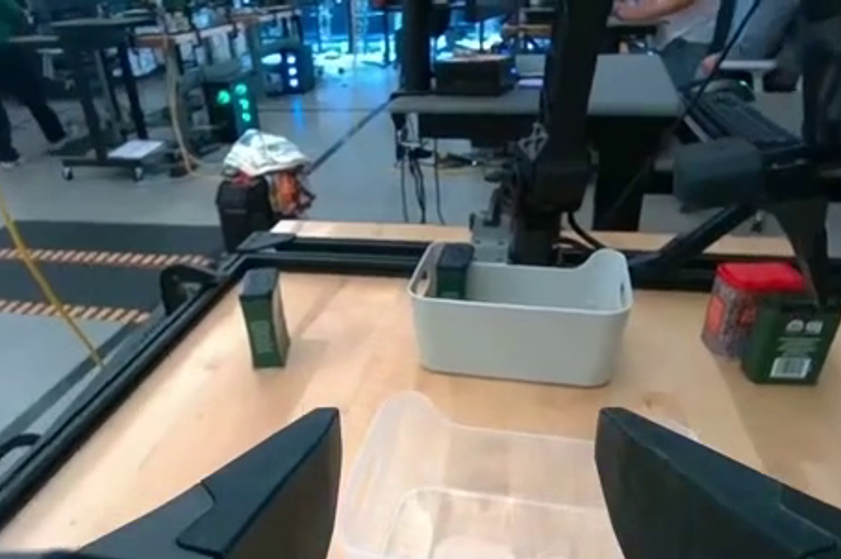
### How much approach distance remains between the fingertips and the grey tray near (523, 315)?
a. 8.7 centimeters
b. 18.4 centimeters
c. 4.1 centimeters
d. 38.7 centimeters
d.

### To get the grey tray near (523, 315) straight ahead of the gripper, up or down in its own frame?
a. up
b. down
b.

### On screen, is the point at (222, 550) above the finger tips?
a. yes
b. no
b.

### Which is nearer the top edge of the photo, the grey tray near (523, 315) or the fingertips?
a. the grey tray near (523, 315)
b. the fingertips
a.

